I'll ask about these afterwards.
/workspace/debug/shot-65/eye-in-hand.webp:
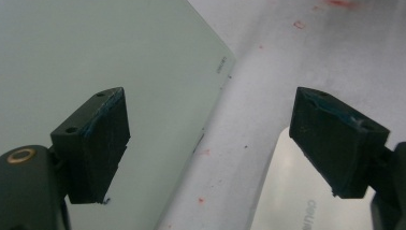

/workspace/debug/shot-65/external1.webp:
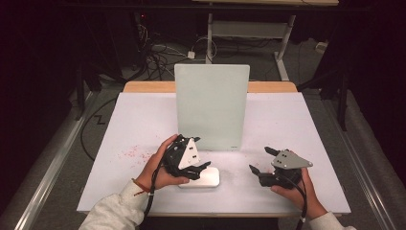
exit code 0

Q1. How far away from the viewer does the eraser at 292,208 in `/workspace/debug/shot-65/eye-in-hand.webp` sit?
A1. It's 6.6 in away.

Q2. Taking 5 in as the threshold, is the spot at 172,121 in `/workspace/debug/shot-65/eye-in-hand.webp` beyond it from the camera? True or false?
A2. True.

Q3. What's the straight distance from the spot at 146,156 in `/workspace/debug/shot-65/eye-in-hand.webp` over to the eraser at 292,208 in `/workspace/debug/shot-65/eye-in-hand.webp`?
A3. Around 4.7 in, point to point.

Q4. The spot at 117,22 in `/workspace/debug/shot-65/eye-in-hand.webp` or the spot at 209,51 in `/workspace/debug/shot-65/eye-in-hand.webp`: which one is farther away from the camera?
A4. the spot at 209,51 in `/workspace/debug/shot-65/eye-in-hand.webp`

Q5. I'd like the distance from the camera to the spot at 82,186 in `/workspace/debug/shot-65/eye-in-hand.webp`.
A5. It's 2.9 in away.

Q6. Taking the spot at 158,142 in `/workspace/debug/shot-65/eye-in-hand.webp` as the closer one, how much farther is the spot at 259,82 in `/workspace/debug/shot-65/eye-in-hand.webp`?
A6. 1.5 in farther.

